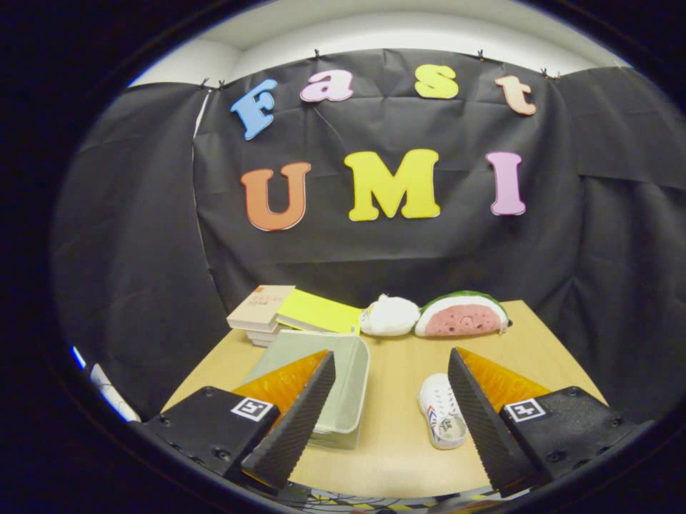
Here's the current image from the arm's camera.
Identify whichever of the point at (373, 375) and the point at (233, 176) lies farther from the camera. the point at (233, 176)
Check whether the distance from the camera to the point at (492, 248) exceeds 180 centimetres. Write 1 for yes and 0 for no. 0
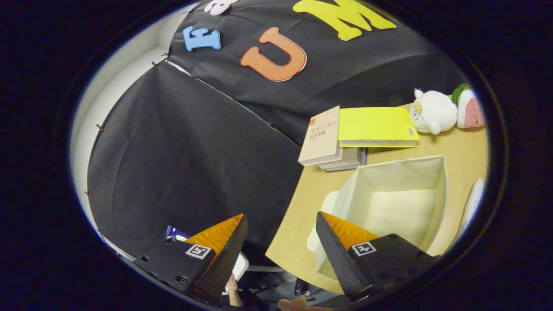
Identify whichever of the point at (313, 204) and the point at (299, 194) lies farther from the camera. the point at (299, 194)
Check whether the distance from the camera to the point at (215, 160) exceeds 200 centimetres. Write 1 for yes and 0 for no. 0
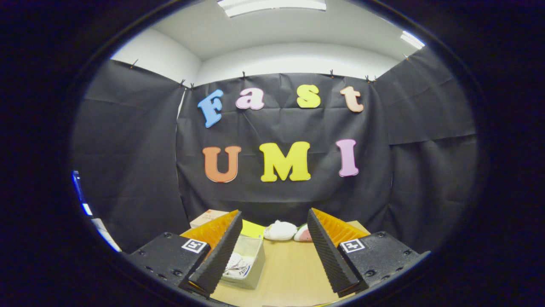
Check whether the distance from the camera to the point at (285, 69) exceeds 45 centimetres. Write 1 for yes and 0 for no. 1
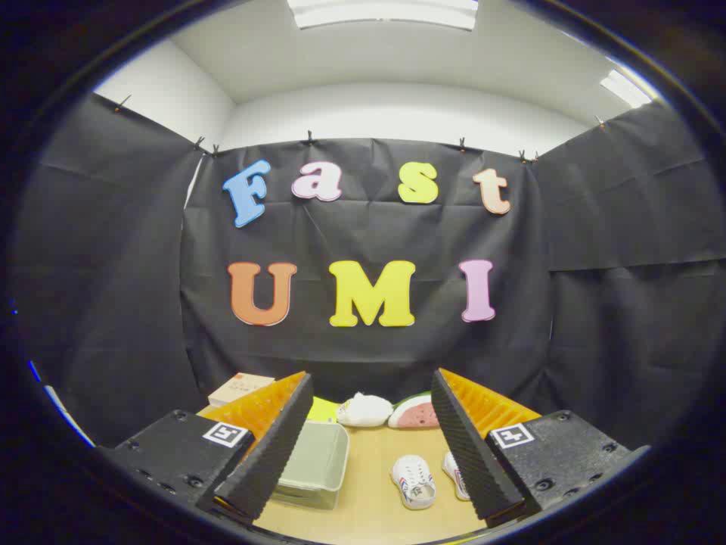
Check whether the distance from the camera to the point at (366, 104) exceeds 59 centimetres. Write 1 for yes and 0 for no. 1
